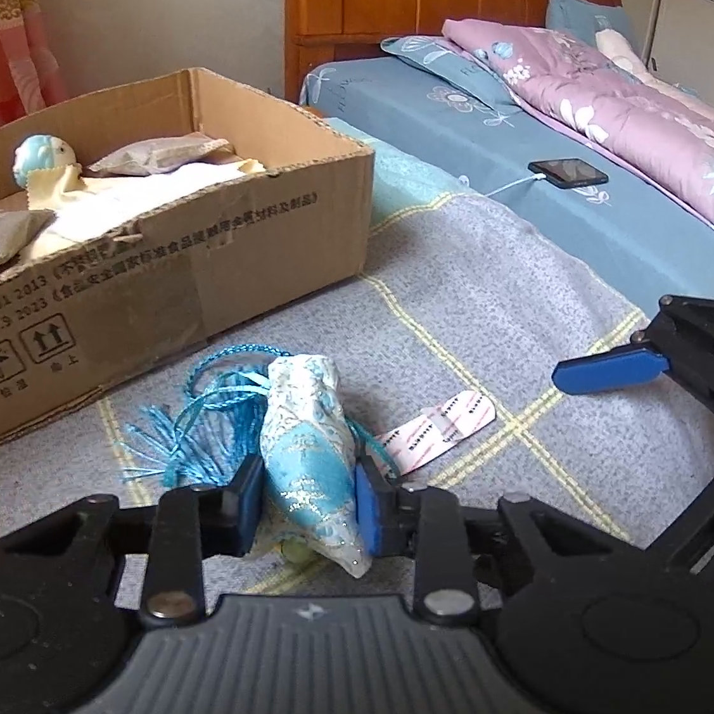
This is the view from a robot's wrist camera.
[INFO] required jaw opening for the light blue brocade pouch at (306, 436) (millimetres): 27
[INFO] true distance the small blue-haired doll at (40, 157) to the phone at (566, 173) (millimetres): 708
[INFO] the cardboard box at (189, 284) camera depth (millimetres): 189
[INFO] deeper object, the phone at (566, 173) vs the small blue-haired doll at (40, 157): phone
